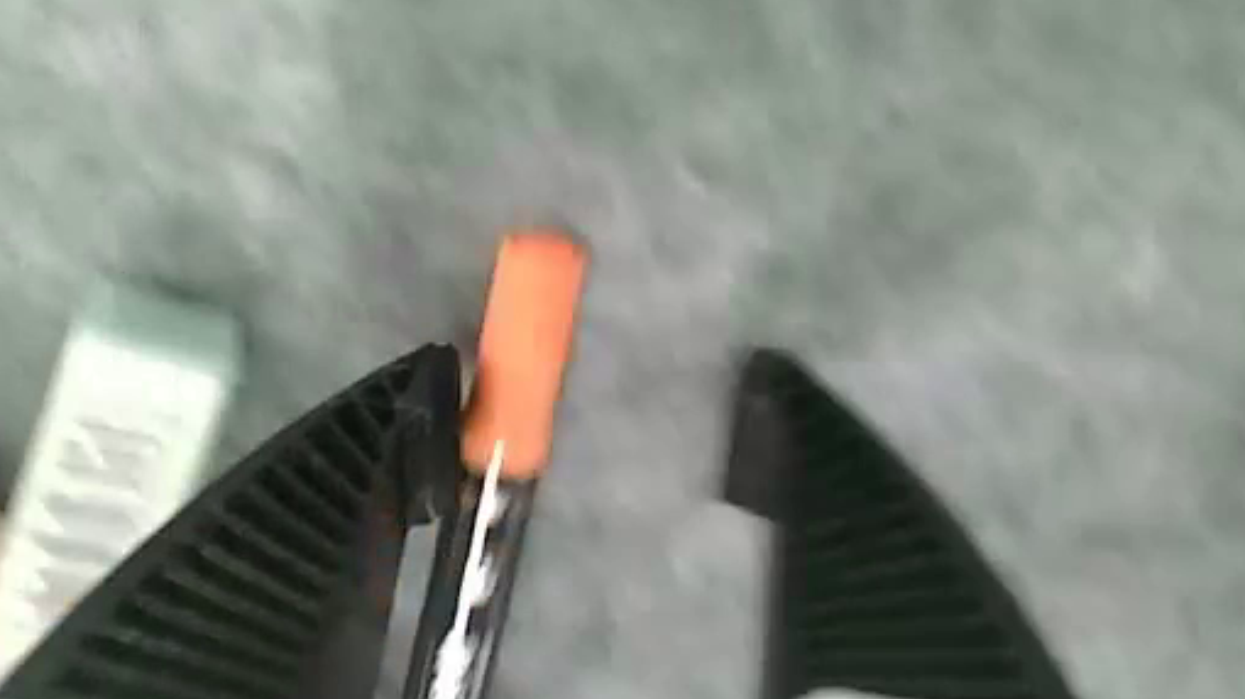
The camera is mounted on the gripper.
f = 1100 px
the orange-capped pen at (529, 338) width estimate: 0.4in.
